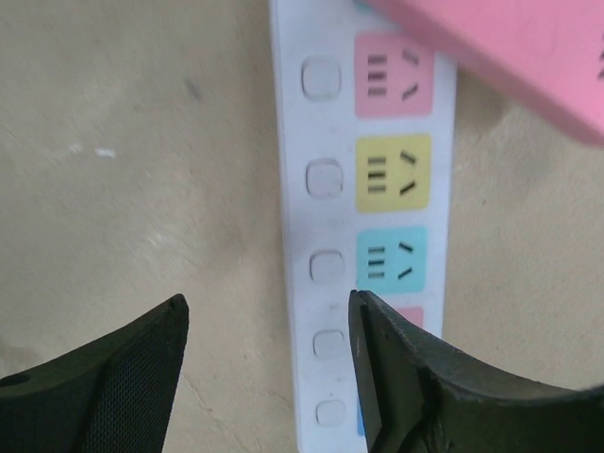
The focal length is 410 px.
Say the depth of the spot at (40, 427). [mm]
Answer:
Roughly 67 millimeters from the viewpoint.
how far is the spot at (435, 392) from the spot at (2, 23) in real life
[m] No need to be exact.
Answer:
Straight line: 0.22 meters.
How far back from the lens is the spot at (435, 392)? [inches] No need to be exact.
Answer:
Around 3 inches.
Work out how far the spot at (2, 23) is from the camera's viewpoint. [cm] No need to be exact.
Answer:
18 centimeters.
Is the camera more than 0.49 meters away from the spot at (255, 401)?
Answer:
No
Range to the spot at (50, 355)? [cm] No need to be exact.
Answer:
22 centimeters from the camera.
